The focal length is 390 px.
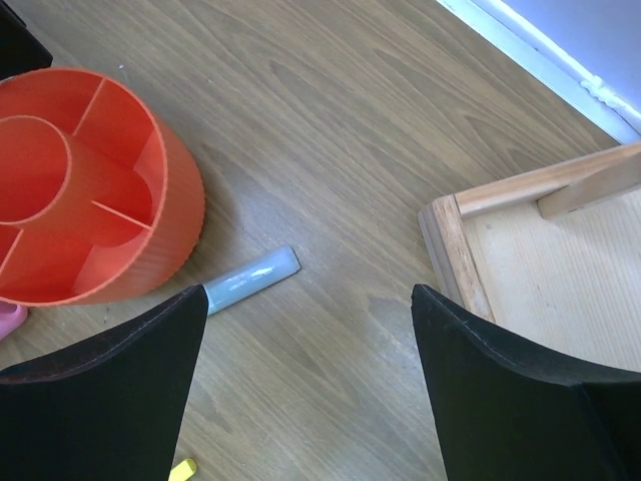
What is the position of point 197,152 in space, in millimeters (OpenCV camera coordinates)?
(-108, -77, 336)

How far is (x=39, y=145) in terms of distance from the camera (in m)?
0.237

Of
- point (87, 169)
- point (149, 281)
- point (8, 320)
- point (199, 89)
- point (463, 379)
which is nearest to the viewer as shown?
point (463, 379)

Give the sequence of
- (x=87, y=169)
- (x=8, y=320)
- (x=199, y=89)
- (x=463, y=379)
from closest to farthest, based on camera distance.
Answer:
(x=463, y=379) < (x=87, y=169) < (x=8, y=320) < (x=199, y=89)

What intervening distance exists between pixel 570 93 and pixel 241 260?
31.8 centimetres

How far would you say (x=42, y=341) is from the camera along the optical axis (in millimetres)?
319

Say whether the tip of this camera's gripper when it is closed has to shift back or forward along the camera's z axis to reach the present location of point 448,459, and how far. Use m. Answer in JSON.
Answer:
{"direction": "back", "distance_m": 0.042}

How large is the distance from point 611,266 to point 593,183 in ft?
0.334

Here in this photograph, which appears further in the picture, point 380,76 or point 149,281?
point 380,76

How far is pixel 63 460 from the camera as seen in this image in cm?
6.9

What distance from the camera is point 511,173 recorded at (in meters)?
0.327

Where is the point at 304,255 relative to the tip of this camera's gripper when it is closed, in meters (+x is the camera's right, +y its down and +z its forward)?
(-0.009, -0.010, 0.174)

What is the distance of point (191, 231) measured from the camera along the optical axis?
0.930 feet

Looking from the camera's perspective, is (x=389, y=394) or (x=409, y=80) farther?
(x=409, y=80)

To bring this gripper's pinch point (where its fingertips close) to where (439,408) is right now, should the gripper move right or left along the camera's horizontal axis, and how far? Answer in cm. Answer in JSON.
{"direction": "right", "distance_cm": 4.0}

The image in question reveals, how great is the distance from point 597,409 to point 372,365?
0.894ft

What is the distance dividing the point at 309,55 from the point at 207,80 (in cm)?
9.3

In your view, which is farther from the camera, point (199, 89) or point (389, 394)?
point (199, 89)

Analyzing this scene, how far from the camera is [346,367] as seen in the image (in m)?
0.311

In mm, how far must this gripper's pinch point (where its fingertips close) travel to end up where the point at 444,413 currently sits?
63

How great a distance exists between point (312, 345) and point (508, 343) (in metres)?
0.239

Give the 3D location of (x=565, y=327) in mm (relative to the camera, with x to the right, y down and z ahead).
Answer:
(190, 66, 306)

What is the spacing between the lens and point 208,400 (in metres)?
0.310

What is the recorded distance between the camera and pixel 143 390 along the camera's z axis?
0.321ft

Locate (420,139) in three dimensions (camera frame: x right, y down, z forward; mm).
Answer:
(82, -87, 333)

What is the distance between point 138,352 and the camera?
96mm

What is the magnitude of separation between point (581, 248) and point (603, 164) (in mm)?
73
